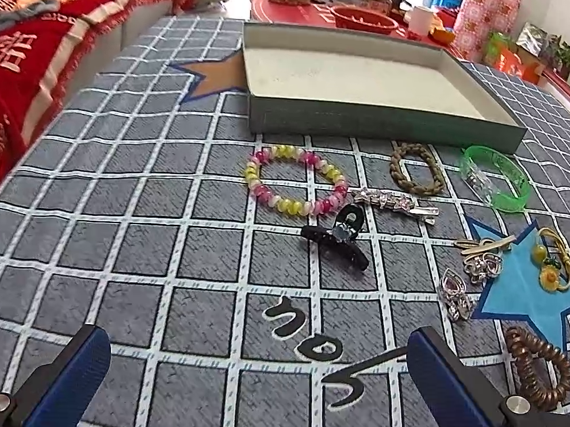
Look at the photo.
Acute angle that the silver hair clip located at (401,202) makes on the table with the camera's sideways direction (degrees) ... 9 degrees
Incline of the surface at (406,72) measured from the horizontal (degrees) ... 1 degree
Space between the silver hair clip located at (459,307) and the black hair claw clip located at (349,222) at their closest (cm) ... 5 cm
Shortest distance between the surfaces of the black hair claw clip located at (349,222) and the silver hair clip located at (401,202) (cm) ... 1 cm
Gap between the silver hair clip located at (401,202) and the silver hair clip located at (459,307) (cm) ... 4 cm
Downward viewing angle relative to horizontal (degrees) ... 46 degrees
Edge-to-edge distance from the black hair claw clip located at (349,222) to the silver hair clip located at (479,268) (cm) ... 7 cm
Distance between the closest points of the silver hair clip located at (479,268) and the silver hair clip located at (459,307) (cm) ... 1 cm
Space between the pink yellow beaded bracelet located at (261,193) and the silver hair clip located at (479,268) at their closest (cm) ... 9 cm
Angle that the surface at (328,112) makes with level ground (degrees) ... 86 degrees
